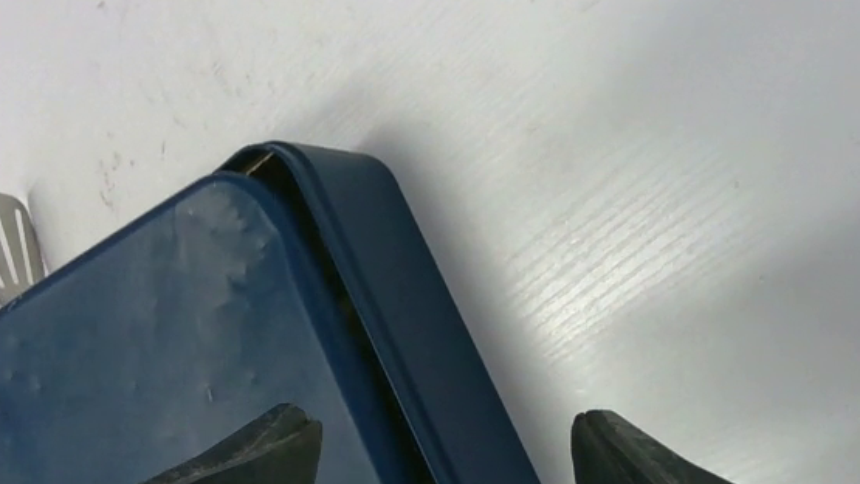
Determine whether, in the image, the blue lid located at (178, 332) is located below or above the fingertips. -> above
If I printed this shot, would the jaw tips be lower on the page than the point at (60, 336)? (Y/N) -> Y
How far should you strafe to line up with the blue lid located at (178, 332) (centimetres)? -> left 9.1 cm
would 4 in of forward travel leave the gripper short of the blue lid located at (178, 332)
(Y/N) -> N
